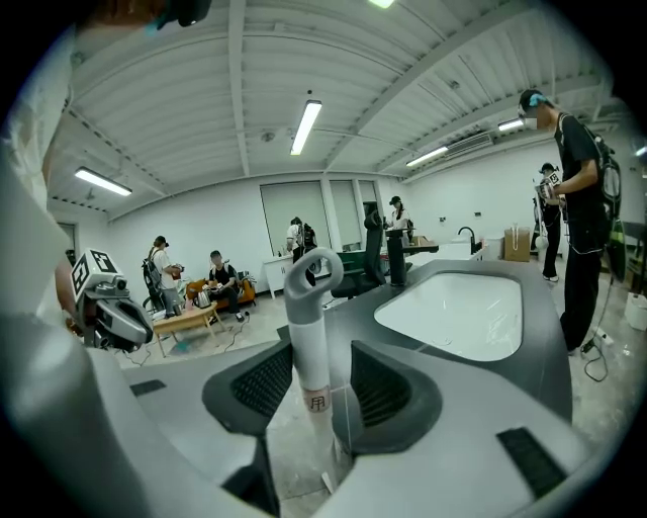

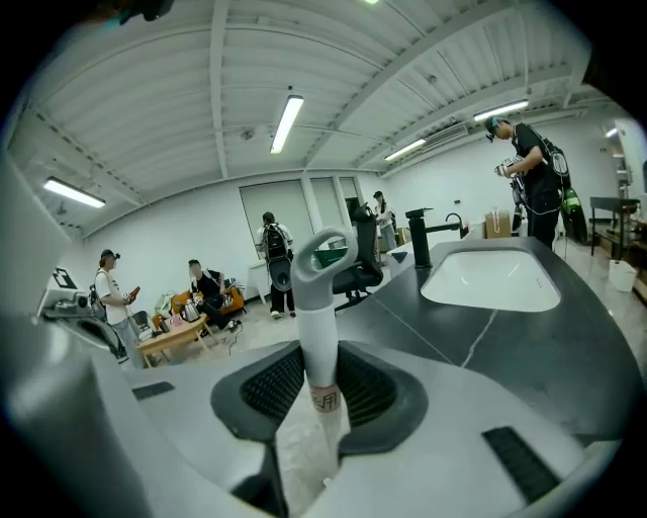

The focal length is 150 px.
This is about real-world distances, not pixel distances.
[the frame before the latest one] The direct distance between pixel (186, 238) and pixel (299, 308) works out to 3.95 m.
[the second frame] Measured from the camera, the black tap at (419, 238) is 0.41 m away.
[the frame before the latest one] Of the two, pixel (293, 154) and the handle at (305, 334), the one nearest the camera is the handle at (305, 334).
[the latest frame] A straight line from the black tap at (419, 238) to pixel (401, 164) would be 4.86 m long.
